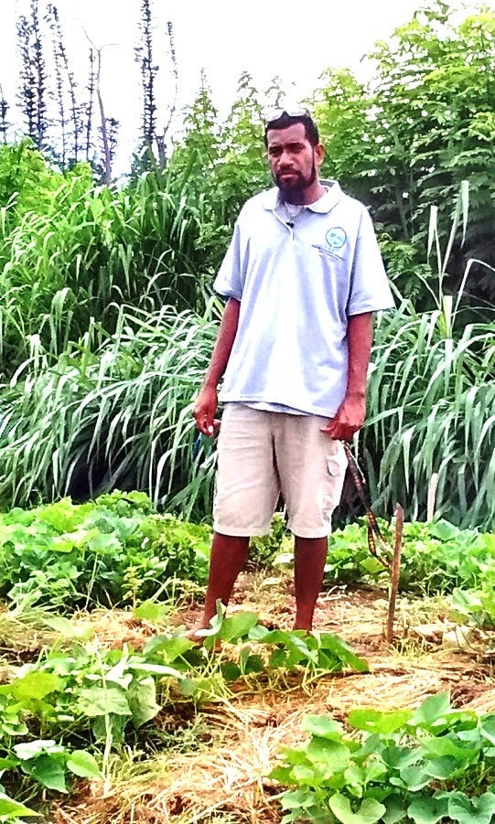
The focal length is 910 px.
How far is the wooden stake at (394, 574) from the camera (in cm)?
234.8
